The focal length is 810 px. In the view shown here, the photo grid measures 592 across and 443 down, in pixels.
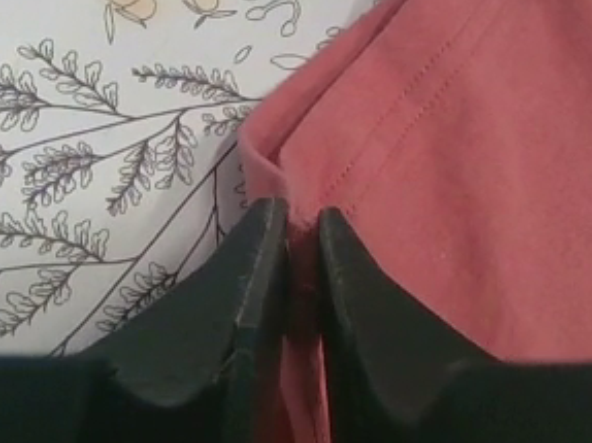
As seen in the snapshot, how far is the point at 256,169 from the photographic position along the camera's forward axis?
170mm

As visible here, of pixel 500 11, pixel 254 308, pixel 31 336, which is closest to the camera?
pixel 254 308

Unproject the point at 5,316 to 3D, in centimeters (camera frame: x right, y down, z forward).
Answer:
(-5.2, 1.7, 14.9)

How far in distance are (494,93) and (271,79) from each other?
0.060 meters

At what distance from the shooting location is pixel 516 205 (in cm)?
20.0

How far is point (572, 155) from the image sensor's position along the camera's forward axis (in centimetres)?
21.5

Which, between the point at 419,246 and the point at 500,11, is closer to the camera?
the point at 419,246

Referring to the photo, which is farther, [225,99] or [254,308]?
[225,99]

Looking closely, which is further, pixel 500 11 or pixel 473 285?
pixel 500 11

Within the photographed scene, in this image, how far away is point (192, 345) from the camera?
0.273 ft

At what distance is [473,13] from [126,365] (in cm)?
16.5

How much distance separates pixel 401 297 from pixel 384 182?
3.63 inches

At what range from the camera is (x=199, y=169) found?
6.90 inches

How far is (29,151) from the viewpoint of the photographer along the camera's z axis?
15.8 cm

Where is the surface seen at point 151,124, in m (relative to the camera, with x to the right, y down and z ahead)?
(-0.031, -0.021, 0.172)

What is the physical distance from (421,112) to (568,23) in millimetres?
63

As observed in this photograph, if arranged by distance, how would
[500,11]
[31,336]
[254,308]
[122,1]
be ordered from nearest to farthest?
1. [254,308]
2. [31,336]
3. [122,1]
4. [500,11]

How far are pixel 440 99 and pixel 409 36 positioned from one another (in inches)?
0.73

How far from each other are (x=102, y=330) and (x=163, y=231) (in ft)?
0.077

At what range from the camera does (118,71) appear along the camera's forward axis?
17.1 cm

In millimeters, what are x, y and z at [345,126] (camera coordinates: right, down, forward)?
(12, -22, 188)

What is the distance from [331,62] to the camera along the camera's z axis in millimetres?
195

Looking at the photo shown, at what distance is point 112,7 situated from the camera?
0.568ft
